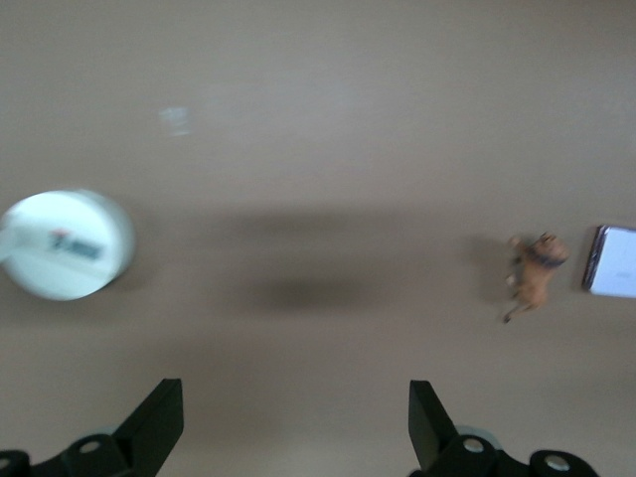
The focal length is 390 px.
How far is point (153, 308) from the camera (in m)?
0.467
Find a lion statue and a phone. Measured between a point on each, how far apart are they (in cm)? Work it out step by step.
Lion statue: pixel (536, 275), depth ~ 44.6 cm
Phone: pixel (611, 260), depth ~ 47.7 cm
Difference across the image ~ 11.3 cm
Depth difference = 47.7 - 44.6 = 3.1 cm
Straight-line distance = sqrt(difference across the image**2 + depth difference**2) = sqrt(11.3**2 + 3.1**2) = 11.7 cm
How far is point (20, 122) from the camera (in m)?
0.408
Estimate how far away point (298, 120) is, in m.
0.425
